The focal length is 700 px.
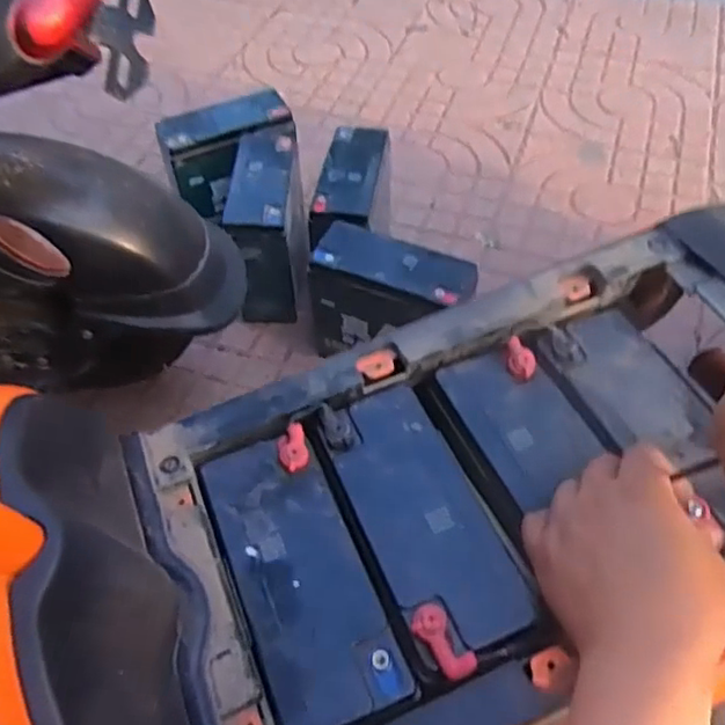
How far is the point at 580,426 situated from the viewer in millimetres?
446

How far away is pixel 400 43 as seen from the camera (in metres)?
1.321

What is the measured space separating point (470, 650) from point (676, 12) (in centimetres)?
141.1

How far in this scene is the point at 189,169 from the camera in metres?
0.905

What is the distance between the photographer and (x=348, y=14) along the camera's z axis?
138.6cm

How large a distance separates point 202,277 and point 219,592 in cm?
38.8

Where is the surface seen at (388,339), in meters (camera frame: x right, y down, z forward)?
(0.018, -0.016, 0.479)

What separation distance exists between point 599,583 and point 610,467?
0.072 metres

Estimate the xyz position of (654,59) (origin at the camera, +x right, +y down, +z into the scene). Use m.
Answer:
(0.531, -0.550, 1.266)

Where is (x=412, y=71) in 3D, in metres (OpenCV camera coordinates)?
(0.091, -0.527, 1.260)

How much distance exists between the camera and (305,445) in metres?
0.439

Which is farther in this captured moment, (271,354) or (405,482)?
(271,354)

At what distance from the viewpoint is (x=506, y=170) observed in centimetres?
109.0

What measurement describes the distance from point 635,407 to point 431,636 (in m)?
0.202

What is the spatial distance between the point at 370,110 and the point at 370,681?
1.020m

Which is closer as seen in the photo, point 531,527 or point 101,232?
point 531,527

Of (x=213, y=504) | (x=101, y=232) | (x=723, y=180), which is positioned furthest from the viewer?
(x=723, y=180)

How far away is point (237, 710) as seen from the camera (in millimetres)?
349

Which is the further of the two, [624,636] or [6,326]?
[6,326]

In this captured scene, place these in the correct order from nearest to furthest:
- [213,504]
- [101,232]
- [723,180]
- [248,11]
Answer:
[213,504] < [101,232] < [723,180] < [248,11]

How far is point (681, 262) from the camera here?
49.4cm

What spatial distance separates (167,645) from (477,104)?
1.073 m

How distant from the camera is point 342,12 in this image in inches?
54.65
